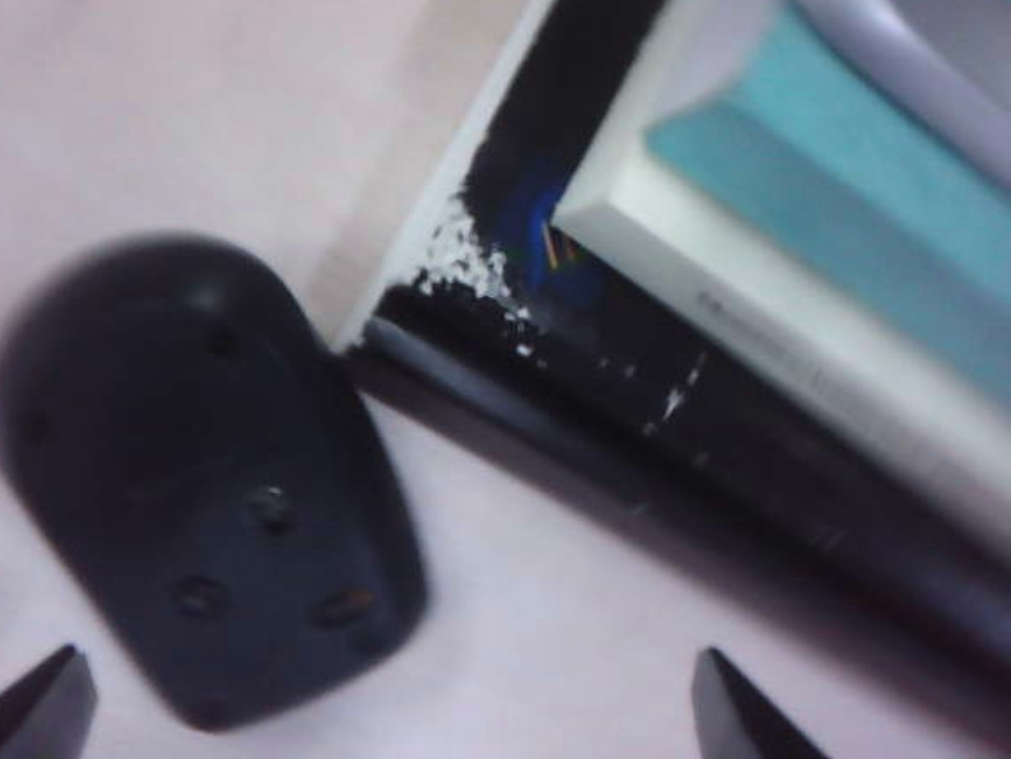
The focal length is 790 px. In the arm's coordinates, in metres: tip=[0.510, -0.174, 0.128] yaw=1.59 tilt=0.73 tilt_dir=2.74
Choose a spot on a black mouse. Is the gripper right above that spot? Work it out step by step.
Black mouse: pixel (181, 434)
Going straight down, the gripper lands at: (312, 590)
Gap right in the picture ≈ -0.024 m
Gap up in the picture ≈ 0.026 m
Picture right, in the arm's axes = (cos(yaw), sin(yaw)) = (cos(1.59), sin(1.59)) = (-0.019, 1.000)
Picture up, in the arm's axes = (-sin(yaw), cos(yaw)) = (-1.000, -0.019)
Move = gap right × picture right + gap up × picture up = -0.024 × (-0.019, 1.000) + 0.026 × (-1.000, -0.019) = (-0.026, -0.024) m
Target = tip + move = (0.510, -0.174) + (-0.026, -0.024) = (0.484, -0.198) m
Distance to move = √((-0.026)² + (-0.024)²) = 0.035 m
Lined up (within 0.02 m)? 0.035 ≥ 0.02, so no
